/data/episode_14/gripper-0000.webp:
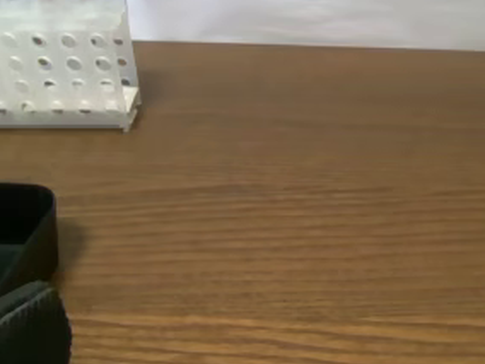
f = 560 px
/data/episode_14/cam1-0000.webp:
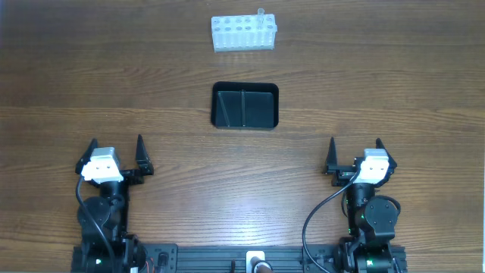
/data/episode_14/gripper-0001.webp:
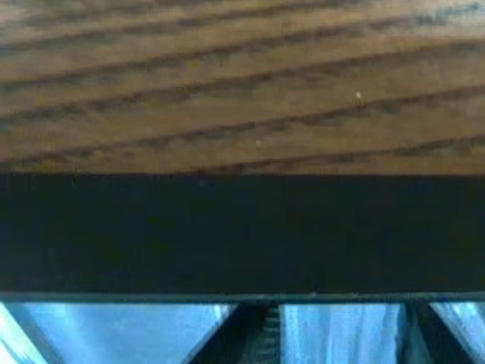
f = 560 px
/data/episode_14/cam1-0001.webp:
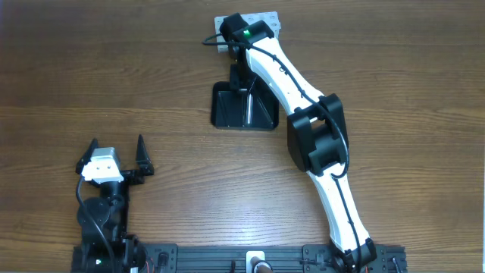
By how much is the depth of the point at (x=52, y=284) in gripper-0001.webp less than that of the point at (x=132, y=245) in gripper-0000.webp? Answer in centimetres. 29.2 cm
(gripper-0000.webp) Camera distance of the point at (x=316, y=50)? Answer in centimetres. 60.3 cm
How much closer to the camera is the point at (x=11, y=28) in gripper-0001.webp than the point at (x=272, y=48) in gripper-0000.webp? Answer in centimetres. 50.1 cm
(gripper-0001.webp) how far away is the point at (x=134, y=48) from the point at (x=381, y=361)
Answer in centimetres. 9.1 cm
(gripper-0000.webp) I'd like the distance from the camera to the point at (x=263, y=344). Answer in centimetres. 29.8 cm
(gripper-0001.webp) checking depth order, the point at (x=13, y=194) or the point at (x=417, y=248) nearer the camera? The point at (x=417, y=248)
